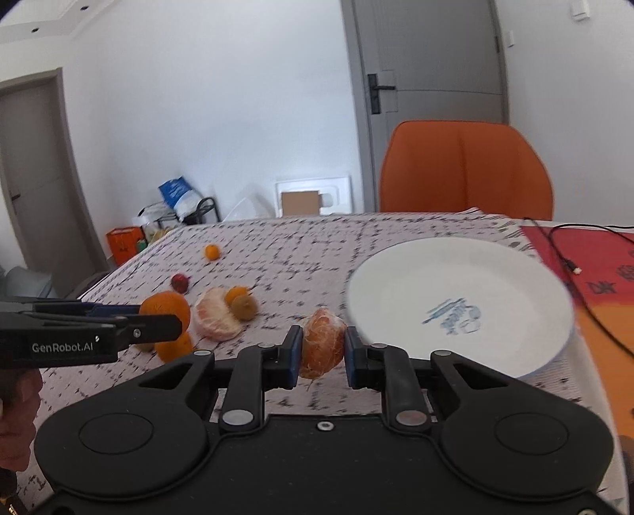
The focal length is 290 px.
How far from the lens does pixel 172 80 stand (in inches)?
60.91

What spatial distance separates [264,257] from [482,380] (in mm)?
363

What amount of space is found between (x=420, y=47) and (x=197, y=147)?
5.045 ft

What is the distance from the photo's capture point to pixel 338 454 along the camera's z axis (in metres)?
0.05

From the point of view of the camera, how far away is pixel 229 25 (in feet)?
4.34

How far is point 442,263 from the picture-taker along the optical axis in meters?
0.30

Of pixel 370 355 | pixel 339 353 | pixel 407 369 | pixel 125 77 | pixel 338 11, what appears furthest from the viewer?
pixel 125 77

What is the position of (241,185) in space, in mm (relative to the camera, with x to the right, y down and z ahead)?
(-554, -503, 1857)

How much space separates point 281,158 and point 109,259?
199.4 centimetres

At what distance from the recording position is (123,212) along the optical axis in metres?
2.16

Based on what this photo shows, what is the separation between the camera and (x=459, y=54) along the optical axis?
1196mm

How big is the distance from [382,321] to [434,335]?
0.156ft

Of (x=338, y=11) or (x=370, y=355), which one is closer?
(x=370, y=355)

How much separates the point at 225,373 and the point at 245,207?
5.672 ft

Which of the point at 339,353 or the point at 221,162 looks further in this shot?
the point at 221,162

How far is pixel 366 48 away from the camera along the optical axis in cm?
129.4

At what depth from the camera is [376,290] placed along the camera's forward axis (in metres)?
0.28

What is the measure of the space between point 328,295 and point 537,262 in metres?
0.23

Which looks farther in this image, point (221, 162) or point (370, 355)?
point (221, 162)

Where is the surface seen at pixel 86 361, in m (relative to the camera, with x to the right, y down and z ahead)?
(-0.118, 0.049, 0.104)

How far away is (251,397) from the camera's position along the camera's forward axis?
0.212 ft

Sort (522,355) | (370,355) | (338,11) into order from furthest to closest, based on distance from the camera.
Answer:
1. (338,11)
2. (522,355)
3. (370,355)

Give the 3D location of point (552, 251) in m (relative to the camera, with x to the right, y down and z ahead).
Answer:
(0.322, -0.015, 0.330)
